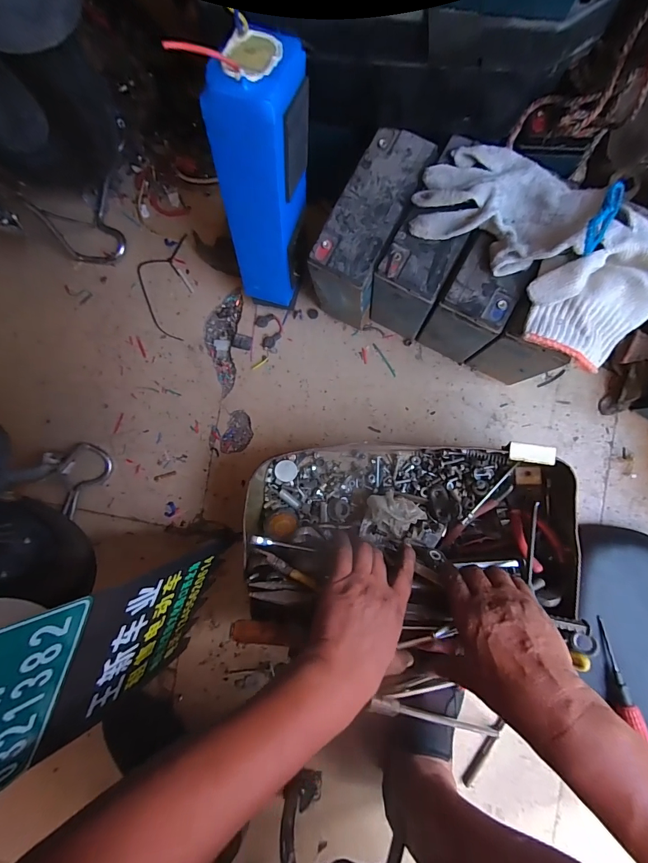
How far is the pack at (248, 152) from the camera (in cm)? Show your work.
Edge pixels: (255, 29), (255, 301)
Actual size ≈ 31.9 cm
Size in pixels = 301 − 29 = 272 px
Focal length ≈ 370 px
Distance = focal length × actual size ÷ size in pixels = 370 × 31.9 ÷ 272 = 43.4 cm
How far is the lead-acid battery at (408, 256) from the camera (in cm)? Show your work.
Edge pixels: (472, 142), (377, 324)
Actual size ≈ 27.4 cm
Size in pixels = √((472 − 377)² + (324 − 142)²) = 205 px
Distance = focal length × actual size ÷ size in pixels = 370 × 27.4 ÷ 205 = 49.5 cm
